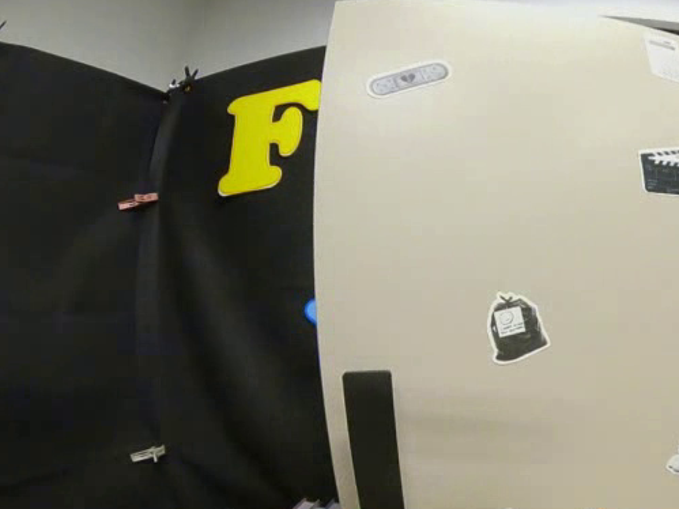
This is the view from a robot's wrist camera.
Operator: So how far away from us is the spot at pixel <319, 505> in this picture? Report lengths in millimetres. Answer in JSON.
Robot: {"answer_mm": 636}
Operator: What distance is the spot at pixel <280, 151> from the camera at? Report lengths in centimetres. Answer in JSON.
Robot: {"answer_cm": 92.3}
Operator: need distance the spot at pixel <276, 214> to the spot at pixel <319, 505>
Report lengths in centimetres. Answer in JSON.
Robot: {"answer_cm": 62.7}
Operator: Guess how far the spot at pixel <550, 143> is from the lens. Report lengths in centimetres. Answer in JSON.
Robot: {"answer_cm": 29.0}
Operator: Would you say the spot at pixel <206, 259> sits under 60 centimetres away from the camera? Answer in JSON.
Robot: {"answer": false}
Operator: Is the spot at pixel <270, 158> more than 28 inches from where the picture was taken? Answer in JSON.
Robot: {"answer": true}
